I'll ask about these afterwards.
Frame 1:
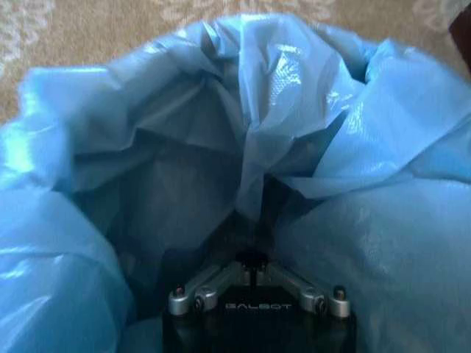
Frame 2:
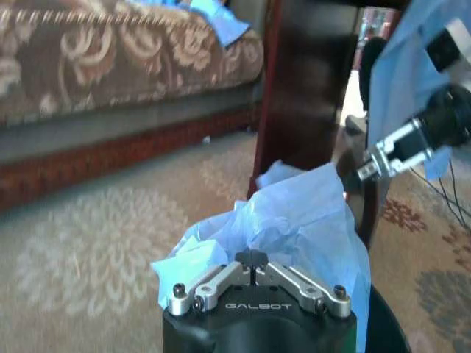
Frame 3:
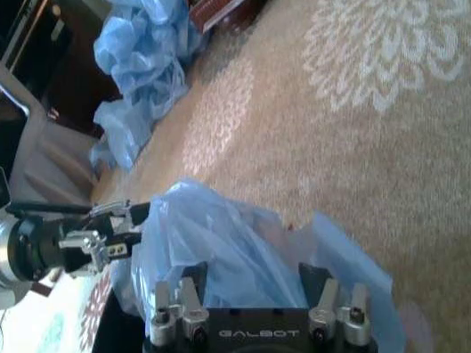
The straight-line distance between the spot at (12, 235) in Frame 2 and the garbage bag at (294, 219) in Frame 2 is 795 millimetres.
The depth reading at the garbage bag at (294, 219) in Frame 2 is 238 millimetres.
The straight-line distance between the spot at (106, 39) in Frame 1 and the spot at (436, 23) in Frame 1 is 701 millimetres.
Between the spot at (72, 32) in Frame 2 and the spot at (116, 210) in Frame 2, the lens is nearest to the spot at (72, 32) in Frame 2.
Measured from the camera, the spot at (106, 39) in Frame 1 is 446 millimetres away.
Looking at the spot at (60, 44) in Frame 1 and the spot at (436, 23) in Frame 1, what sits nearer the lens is the spot at (60, 44) in Frame 1.
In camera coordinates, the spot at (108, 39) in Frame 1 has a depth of 446 millimetres.
